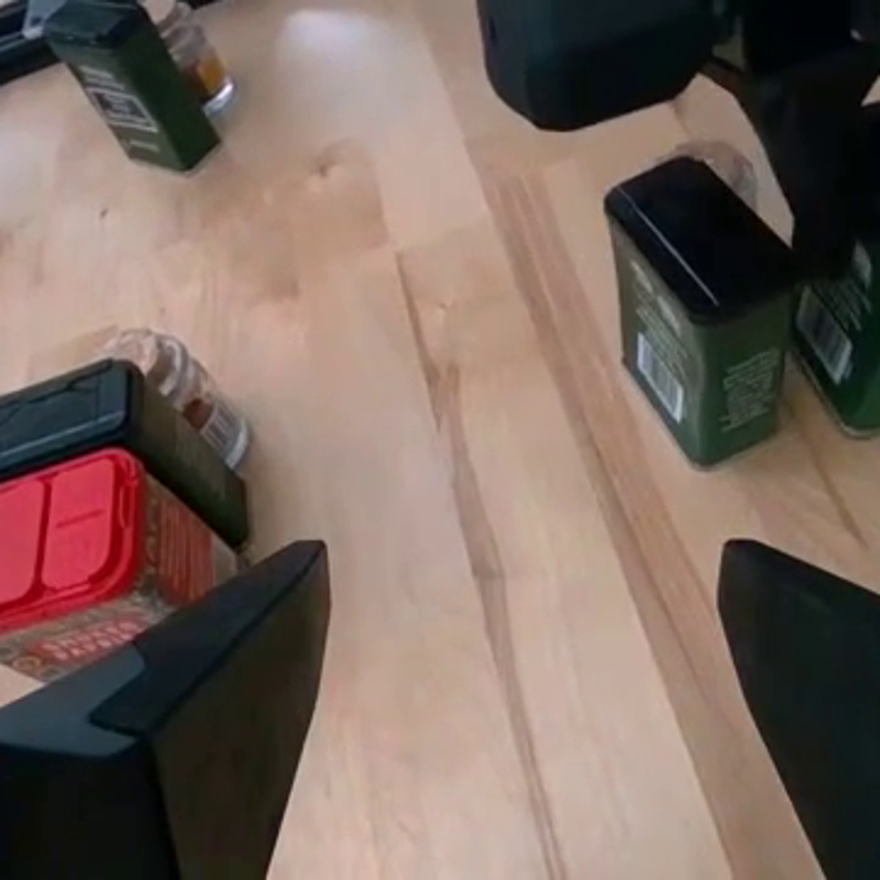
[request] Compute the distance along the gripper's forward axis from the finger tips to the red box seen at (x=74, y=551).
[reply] 9.2 centimeters.
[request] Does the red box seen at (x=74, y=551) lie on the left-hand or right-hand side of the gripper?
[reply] Left.
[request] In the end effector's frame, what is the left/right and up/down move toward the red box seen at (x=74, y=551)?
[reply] Left: 11.0 centimeters, down: 4.3 centimeters.
